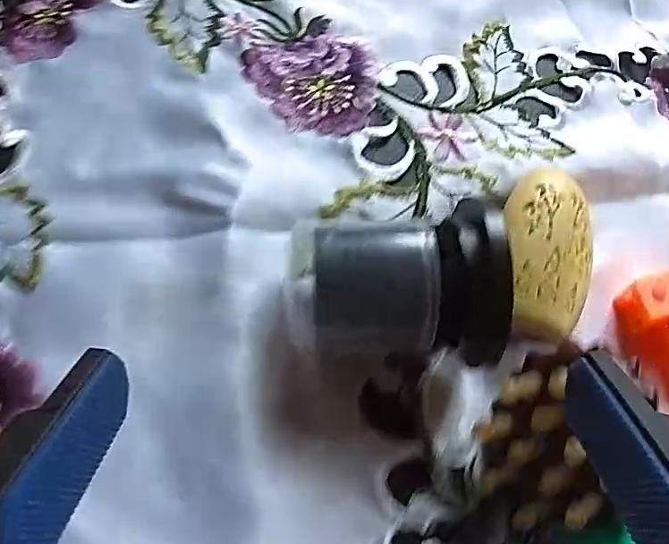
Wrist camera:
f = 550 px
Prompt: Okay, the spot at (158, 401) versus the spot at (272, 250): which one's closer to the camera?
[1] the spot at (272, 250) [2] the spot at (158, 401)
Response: [2] the spot at (158, 401)

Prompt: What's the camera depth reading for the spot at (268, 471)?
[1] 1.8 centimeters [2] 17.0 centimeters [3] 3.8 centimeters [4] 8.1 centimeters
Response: [2] 17.0 centimeters

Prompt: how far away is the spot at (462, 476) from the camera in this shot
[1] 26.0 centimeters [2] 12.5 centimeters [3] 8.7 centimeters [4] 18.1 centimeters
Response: [4] 18.1 centimeters

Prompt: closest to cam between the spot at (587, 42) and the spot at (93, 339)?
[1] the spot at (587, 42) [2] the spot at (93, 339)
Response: [2] the spot at (93, 339)

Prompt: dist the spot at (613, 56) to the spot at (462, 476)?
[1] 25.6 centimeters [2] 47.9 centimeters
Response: [1] 25.6 centimeters

